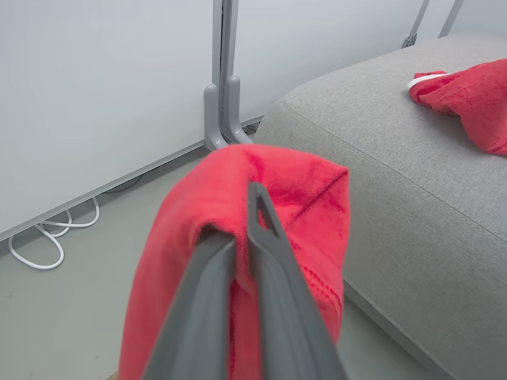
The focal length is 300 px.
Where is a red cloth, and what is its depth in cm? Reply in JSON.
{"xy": [483, 94], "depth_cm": 35.9}
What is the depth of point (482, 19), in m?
1.152
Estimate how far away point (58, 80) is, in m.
0.504
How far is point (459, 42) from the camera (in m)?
0.805
